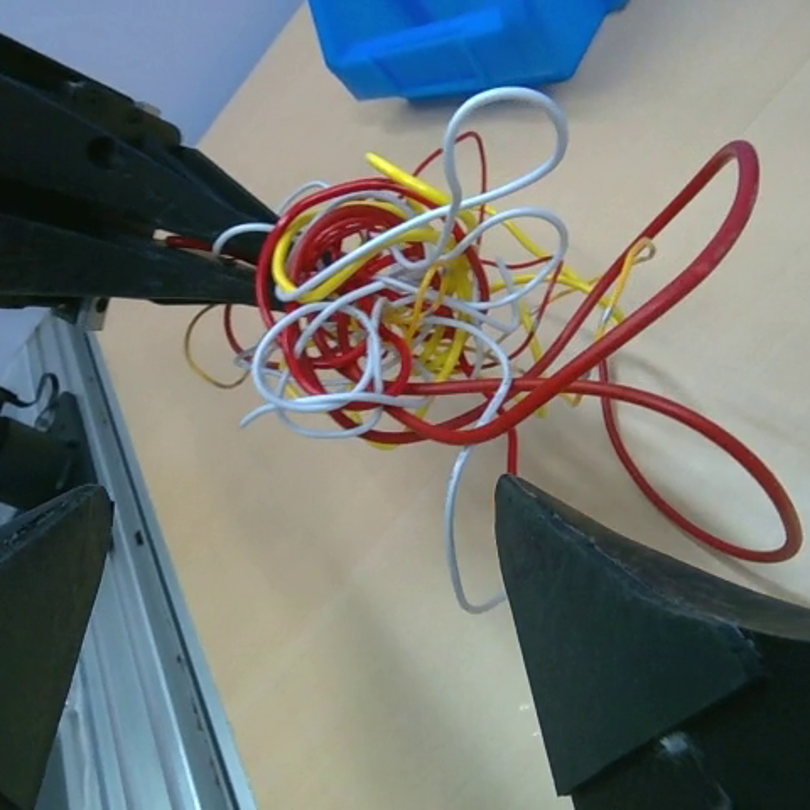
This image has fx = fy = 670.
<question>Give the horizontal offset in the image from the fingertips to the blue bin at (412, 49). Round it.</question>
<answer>5 cm right</answer>
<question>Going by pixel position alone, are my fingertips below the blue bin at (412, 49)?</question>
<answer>Yes</answer>
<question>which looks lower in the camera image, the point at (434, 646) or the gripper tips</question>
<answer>The point at (434, 646)</answer>
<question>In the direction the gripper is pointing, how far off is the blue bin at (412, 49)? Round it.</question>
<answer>Roughly 30 cm</answer>
